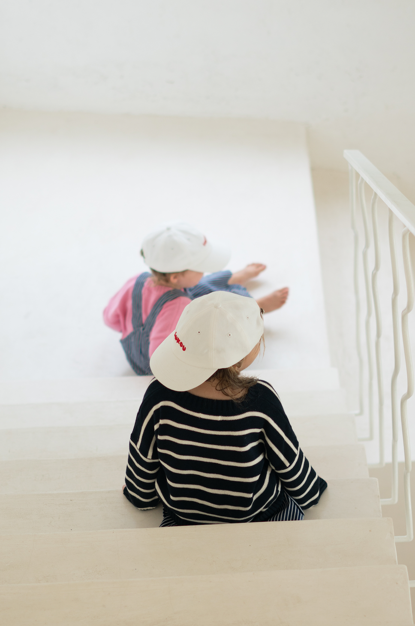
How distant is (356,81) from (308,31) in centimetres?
43

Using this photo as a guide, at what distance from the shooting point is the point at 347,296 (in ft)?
10.5

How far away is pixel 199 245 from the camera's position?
1.94m

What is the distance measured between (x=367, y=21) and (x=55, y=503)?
2702mm

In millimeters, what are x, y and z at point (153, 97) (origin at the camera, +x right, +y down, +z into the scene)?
(-345, -1373, 3113)

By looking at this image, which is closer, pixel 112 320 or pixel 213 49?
pixel 112 320

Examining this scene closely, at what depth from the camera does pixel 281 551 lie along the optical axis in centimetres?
100

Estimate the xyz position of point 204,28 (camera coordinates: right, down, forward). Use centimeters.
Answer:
(-2, -155, 267)

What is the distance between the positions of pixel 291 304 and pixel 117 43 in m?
1.76

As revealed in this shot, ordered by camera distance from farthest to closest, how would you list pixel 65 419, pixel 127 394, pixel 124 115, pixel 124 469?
pixel 124 115 → pixel 127 394 → pixel 65 419 → pixel 124 469

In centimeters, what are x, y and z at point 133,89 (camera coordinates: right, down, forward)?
(-46, -139, 305)

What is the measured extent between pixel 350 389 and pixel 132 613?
89.6 inches

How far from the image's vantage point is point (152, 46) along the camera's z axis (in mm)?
2773

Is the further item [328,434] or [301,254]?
[301,254]

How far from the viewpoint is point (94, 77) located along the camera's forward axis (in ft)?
9.72

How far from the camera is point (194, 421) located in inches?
36.5

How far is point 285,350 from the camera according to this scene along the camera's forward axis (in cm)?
252

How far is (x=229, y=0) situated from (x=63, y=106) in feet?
4.17

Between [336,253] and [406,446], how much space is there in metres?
2.28

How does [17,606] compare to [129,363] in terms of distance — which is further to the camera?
[129,363]

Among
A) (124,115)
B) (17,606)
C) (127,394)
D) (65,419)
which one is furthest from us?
(124,115)

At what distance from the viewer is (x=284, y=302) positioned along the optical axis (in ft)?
8.11

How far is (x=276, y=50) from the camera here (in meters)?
2.78
